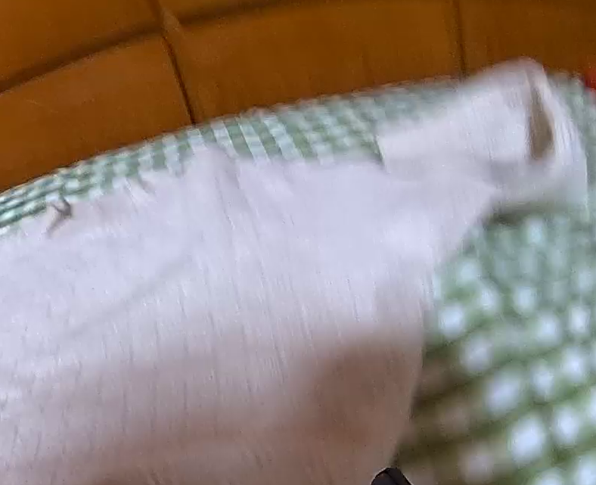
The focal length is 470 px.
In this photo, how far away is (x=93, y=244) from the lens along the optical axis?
1.186 ft

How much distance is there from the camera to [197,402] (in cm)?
22.5

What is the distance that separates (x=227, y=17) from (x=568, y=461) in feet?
1.840

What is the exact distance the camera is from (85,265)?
34.3 cm

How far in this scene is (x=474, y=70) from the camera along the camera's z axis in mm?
653

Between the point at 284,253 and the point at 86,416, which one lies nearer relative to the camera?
the point at 86,416

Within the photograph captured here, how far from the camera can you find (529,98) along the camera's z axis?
1.142ft

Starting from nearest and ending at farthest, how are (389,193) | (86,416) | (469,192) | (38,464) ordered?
(38,464) → (86,416) → (469,192) → (389,193)

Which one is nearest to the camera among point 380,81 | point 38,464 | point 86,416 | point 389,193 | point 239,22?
point 38,464

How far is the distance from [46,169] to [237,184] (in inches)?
14.23

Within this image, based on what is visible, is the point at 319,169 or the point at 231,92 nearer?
the point at 319,169

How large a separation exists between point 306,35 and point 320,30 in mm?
20

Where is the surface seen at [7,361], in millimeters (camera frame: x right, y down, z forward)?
(-200, 77, 271)

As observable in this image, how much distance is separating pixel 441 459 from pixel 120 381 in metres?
0.178

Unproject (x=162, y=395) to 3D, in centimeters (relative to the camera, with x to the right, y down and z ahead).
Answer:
(-7.1, 8.1, 23.1)

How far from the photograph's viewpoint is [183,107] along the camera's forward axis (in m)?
0.591

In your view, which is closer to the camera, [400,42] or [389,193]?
[389,193]

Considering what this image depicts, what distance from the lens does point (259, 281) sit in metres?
0.296

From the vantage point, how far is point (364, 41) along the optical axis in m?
0.598

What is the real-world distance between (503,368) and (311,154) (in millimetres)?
280

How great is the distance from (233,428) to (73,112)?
19.78 inches

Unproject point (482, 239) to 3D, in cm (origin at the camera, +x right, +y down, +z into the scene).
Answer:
(13.1, -0.8, 31.4)

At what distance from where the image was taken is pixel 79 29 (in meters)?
0.495
